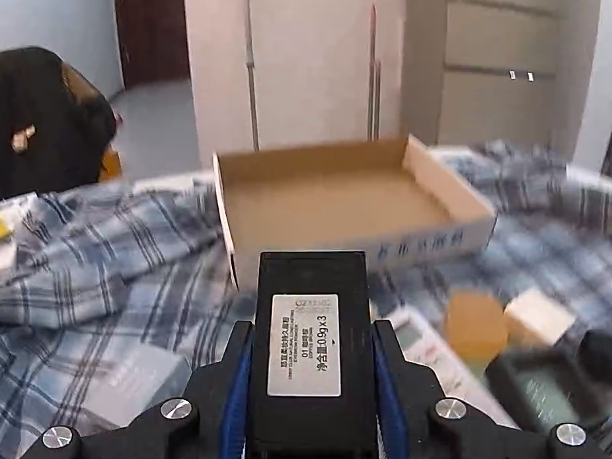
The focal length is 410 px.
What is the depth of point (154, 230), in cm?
36.9
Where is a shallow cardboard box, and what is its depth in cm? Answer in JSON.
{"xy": [387, 202], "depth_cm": 43.4}
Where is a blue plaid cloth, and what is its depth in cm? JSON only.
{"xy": [115, 268], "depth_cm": 31.8}
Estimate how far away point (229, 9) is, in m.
1.491
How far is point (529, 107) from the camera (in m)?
1.363
